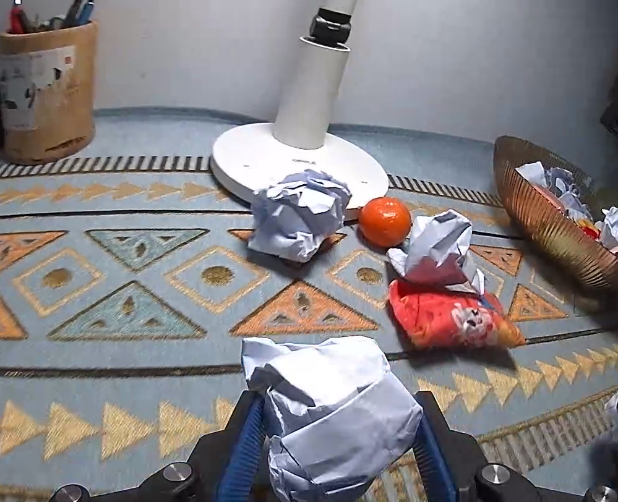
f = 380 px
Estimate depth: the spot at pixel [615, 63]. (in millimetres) Roughly 399 mm.
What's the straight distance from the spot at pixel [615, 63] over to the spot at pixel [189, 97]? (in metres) Roughly 0.614 m.
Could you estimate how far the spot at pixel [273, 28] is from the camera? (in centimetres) Roughly 34.1 cm.
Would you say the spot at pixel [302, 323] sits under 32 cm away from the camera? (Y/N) Y.
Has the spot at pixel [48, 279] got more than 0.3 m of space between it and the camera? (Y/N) N.
